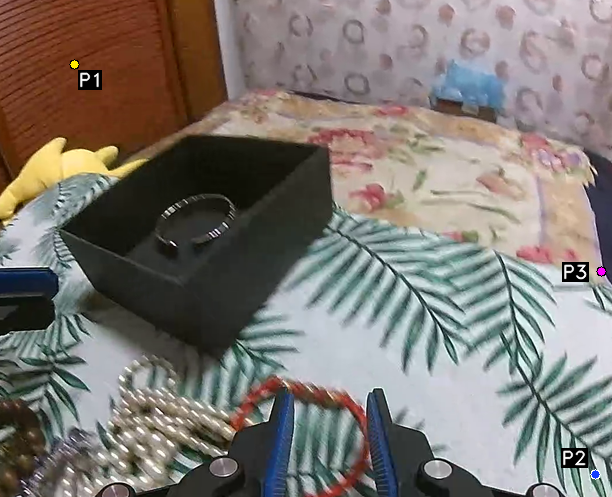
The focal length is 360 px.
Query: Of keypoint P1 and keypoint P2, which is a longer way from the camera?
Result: keypoint P1
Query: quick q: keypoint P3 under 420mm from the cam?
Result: no
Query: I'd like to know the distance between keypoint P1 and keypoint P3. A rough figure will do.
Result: 1458mm
